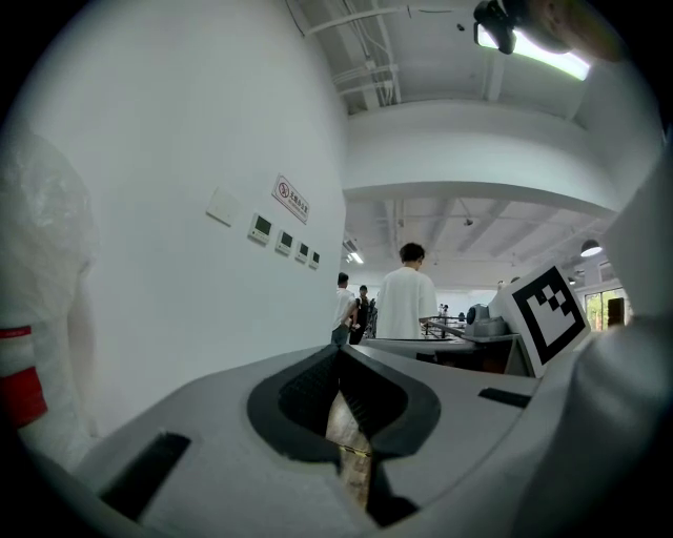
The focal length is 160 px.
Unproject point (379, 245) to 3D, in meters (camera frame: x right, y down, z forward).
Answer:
(1.397, -0.748, 4.874)

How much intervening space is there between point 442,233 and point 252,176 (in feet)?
15.237

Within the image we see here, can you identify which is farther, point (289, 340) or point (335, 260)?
point (335, 260)

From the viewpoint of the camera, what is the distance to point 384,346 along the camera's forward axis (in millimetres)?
122

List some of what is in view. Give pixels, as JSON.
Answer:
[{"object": "jug", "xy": [37, 306]}]

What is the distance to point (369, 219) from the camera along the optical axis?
13.040ft

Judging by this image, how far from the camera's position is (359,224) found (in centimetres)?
423.5

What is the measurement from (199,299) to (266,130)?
65.4 cm

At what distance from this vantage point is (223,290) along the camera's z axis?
0.402m

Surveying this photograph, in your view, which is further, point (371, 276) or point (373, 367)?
point (371, 276)

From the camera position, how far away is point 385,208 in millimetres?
3481

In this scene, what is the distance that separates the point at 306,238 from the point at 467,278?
559.9 centimetres

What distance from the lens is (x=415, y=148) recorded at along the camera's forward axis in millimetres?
1140

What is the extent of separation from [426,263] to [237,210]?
549.5cm

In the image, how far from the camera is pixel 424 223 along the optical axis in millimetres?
3594

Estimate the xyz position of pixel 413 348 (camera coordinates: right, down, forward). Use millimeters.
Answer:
(60, 60, 106)

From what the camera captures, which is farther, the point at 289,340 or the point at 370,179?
the point at 370,179

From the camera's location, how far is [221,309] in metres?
0.393
